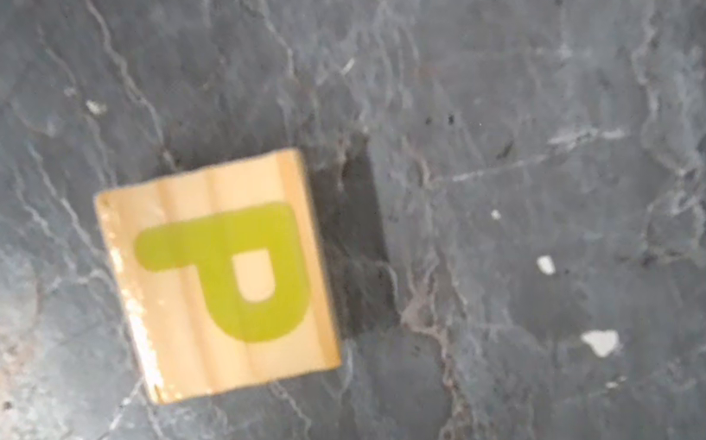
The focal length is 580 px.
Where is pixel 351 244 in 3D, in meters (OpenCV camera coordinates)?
(0.000, 0.004, 0.097)

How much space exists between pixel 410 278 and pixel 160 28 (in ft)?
0.173

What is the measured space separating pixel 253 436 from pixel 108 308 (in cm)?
3.2

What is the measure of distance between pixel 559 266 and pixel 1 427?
0.099 metres

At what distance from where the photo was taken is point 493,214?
0.097m

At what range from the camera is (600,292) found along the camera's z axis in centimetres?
9.7

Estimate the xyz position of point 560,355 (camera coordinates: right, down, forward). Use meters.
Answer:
(0.036, 0.022, 0.097)

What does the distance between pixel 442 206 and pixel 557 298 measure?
0.97 inches

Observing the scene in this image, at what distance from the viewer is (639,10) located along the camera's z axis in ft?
0.313

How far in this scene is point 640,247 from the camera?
0.316 feet

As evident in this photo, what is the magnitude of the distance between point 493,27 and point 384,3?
0.057 ft

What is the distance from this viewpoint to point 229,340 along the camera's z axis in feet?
0.274

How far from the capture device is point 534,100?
96 mm

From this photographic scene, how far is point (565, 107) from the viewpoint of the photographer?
3.78 inches

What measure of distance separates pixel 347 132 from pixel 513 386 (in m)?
0.049

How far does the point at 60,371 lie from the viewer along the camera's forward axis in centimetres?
9.8

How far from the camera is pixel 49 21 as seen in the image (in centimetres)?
9.7

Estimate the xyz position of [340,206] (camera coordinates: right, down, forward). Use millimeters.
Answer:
(-2, -1, 97)
